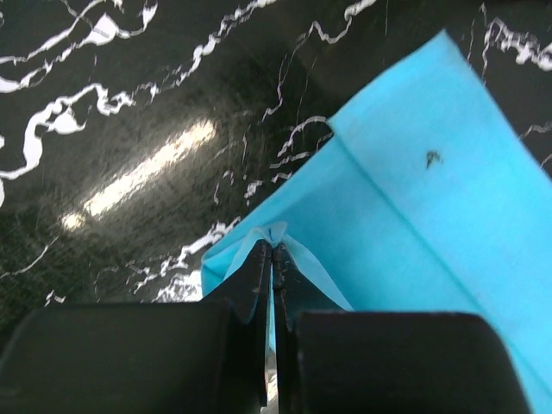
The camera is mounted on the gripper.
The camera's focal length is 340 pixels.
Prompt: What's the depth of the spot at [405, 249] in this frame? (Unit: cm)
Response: Around 23.7 cm

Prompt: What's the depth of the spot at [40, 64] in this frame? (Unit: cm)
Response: Around 20.7 cm

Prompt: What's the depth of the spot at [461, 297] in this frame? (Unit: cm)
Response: Around 24.5 cm

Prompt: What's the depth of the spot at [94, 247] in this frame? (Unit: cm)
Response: Around 22.6 cm

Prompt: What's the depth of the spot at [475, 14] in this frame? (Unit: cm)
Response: Around 22.0 cm

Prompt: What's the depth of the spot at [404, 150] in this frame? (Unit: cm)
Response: Around 22.7 cm

